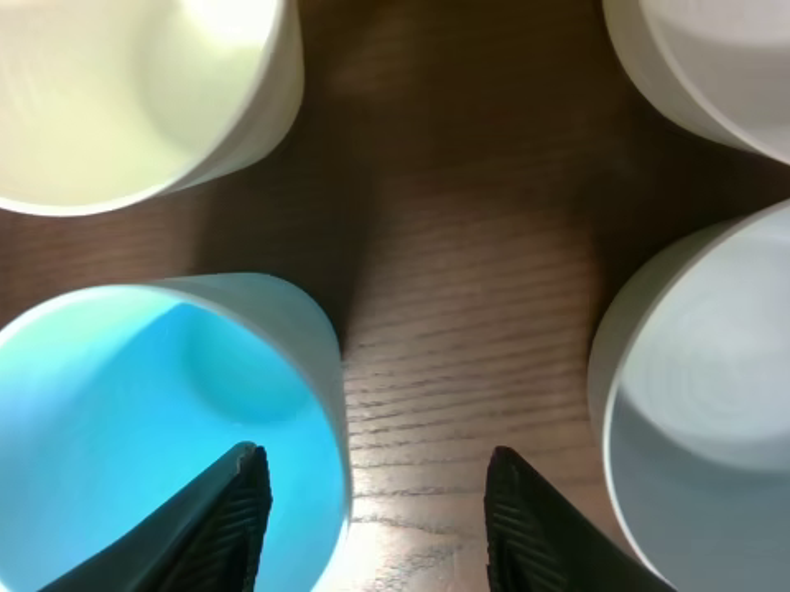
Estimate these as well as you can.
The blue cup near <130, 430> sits 0.078 meters from the gripper's fingertips.
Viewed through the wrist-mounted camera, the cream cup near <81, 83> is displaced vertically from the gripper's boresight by 0.064 meters up.
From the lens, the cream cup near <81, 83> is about 0.137 meters away.
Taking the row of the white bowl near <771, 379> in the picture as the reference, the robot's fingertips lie below it.
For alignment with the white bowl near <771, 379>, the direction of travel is right.
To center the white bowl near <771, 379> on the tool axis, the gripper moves 0.129 meters right and 0.025 meters down.
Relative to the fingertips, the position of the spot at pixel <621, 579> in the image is lower.
